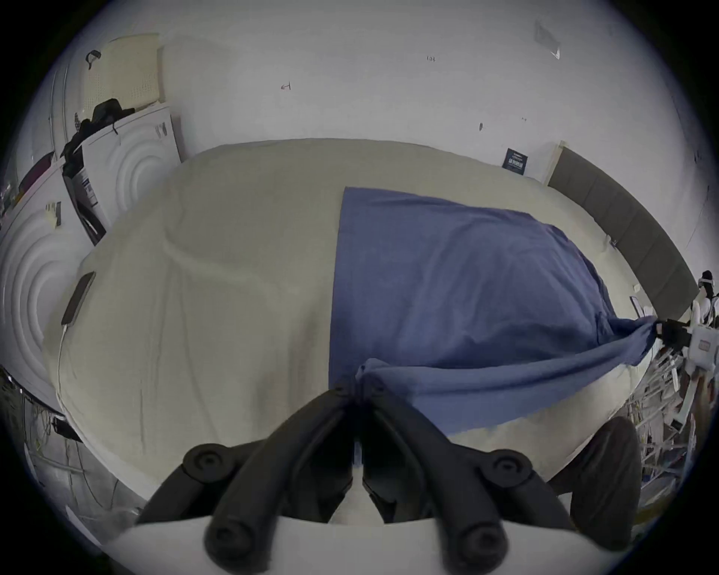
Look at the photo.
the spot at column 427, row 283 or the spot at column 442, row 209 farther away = spot at column 442, row 209
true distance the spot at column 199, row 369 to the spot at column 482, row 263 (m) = 0.399
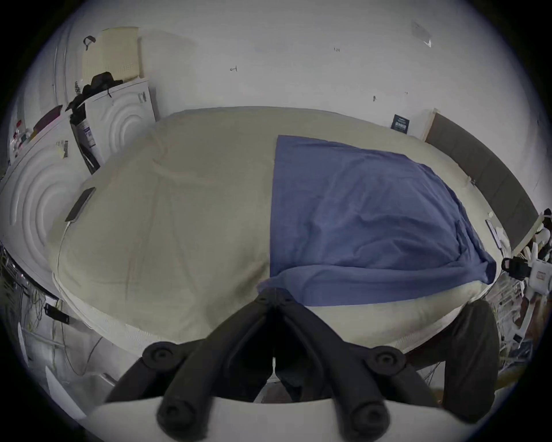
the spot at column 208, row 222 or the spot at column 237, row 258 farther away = spot at column 208, row 222
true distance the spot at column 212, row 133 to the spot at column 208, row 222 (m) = 0.403
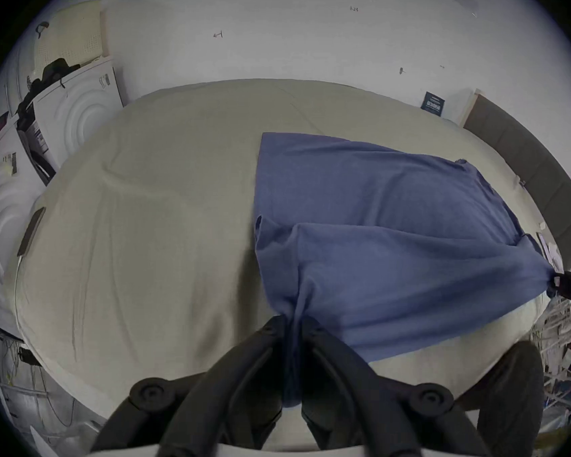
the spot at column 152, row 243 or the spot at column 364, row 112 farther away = spot at column 364, row 112
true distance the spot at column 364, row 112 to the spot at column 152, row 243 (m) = 0.605
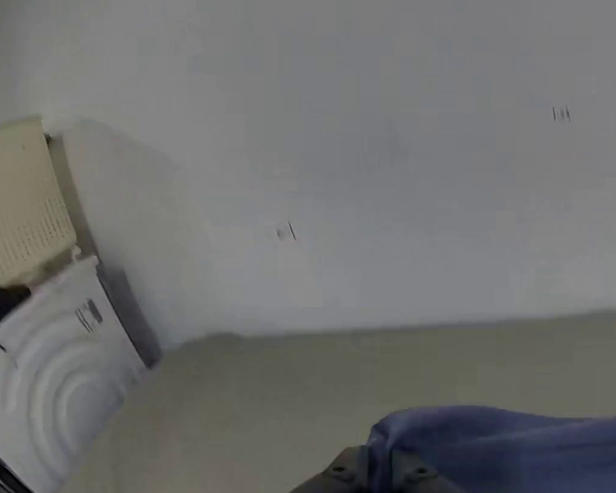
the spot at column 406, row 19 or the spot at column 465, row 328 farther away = spot at column 465, row 328
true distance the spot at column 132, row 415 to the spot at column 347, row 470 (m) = 0.840
